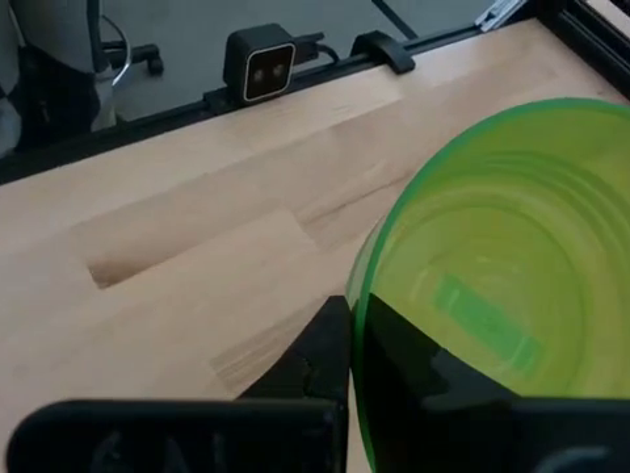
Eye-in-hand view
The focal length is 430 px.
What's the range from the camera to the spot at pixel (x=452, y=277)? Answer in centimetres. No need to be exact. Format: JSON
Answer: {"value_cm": 14}
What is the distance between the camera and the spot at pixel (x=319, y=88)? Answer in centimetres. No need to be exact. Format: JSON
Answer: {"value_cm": 37}
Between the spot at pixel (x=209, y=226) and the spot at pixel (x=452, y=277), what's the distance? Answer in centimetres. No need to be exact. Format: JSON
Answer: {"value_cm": 18}
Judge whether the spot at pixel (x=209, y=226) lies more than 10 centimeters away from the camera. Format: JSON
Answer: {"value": true}
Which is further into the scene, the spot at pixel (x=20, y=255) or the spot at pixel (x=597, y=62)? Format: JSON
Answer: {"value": "spot at pixel (x=597, y=62)"}
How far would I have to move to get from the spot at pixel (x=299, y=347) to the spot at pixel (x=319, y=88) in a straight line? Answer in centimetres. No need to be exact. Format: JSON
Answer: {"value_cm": 33}
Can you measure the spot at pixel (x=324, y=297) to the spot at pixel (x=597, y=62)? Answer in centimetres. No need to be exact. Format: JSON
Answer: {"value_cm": 49}
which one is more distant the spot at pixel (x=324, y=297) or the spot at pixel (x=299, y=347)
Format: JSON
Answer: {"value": "spot at pixel (x=324, y=297)"}
